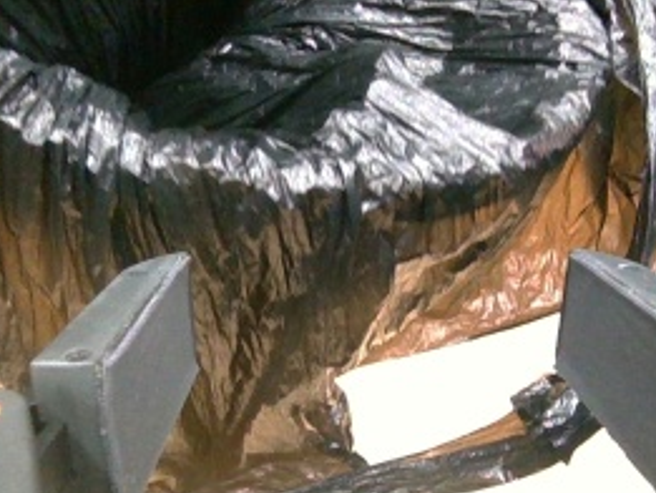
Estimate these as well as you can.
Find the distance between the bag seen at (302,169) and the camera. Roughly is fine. I'd estimate 11 cm.
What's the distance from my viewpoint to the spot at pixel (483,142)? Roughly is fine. That's 12 cm.
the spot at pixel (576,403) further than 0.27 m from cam No
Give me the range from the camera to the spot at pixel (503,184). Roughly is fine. It's about 12 cm away.
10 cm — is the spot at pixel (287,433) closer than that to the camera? No
